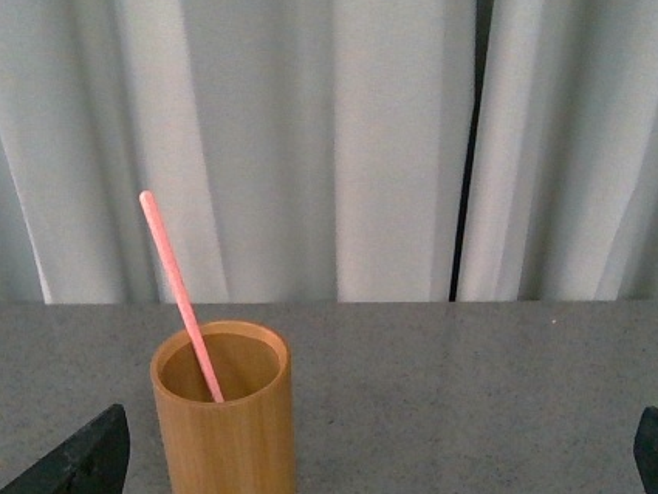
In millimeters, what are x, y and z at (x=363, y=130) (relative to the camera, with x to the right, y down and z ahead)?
(31, -105, 569)

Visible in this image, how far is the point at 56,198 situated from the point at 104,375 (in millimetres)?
181

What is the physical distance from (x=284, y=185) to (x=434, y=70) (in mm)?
179

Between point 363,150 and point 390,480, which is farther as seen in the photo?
point 363,150

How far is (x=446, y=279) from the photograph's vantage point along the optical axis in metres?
0.65

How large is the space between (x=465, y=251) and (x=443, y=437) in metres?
0.23

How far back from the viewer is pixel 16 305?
0.65m

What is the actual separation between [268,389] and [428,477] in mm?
172

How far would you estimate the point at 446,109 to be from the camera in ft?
1.83

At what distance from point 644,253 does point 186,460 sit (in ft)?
1.78

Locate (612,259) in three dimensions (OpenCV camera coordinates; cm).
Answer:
(28.8, 1.3, 63.0)

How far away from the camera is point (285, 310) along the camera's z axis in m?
0.63

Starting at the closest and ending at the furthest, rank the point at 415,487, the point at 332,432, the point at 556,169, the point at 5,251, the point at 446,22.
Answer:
the point at 415,487 → the point at 332,432 → the point at 446,22 → the point at 556,169 → the point at 5,251

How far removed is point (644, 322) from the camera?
615mm

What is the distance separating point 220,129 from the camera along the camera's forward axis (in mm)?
557

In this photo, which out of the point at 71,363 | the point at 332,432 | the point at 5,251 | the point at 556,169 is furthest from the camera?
the point at 5,251

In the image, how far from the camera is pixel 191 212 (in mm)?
602

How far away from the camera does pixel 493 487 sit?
428 millimetres

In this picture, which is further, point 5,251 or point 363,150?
point 5,251

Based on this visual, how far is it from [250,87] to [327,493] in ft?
1.14

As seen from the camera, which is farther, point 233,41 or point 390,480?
point 233,41

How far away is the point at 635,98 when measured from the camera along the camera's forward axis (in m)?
0.55

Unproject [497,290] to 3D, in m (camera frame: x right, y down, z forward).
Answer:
(0.176, 0.046, 0.646)
